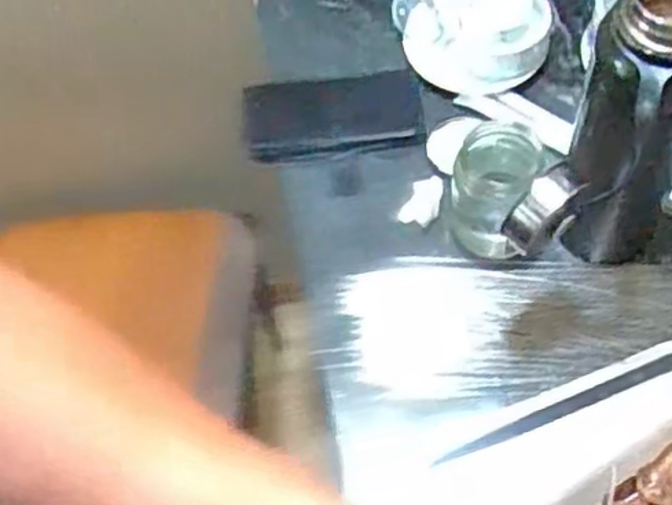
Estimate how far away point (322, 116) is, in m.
0.79
